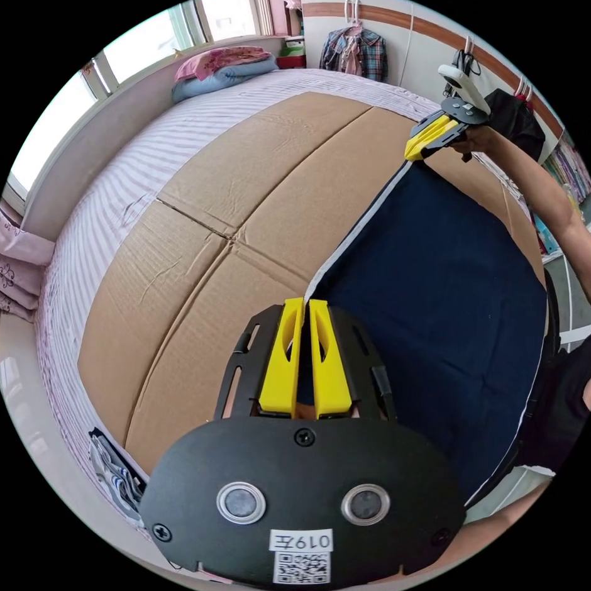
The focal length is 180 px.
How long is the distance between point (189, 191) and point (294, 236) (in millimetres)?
470

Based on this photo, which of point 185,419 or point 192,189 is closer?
point 185,419

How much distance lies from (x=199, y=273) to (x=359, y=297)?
1.394ft

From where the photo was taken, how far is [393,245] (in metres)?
0.41

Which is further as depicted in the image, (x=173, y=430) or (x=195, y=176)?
(x=195, y=176)

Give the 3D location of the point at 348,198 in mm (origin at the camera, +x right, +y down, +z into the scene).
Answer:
(160, -296, 482)

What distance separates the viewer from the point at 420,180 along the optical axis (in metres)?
0.47

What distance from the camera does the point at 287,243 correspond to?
17.95 inches

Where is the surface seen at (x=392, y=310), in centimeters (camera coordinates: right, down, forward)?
(22.6, 3.5, 37.4)

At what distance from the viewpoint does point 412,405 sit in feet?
1.03

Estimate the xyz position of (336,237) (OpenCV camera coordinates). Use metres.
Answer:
(0.107, -0.154, 0.450)

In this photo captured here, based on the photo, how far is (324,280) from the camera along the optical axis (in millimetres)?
402

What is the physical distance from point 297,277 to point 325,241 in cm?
12.6

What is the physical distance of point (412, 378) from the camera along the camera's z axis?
331mm

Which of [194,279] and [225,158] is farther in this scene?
[225,158]

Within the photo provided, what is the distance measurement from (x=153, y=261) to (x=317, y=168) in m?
0.64

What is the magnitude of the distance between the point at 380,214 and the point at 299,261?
10.75 inches

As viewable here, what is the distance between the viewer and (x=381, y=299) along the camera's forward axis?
0.38 m

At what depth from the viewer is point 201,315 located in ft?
1.39

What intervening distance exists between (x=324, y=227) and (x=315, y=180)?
0.646ft

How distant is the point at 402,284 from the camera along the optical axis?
389 mm
